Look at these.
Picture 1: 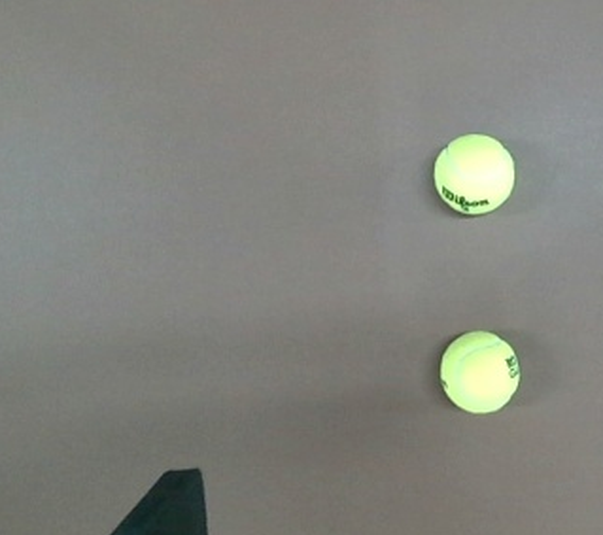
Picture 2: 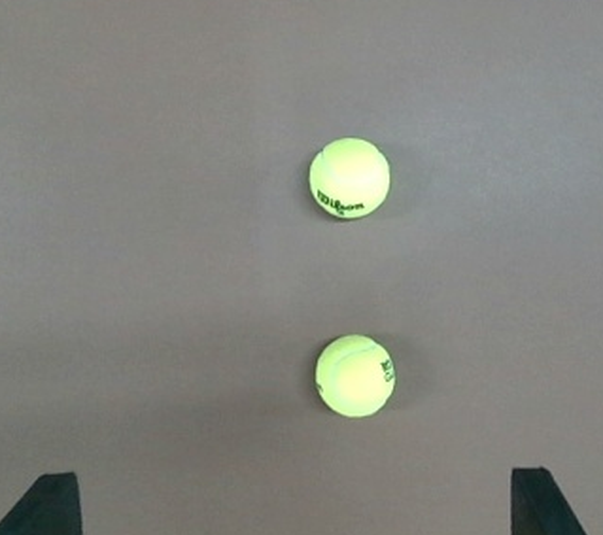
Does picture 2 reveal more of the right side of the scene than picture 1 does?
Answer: yes
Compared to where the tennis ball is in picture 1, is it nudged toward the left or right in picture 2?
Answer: left
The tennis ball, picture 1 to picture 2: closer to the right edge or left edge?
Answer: left edge
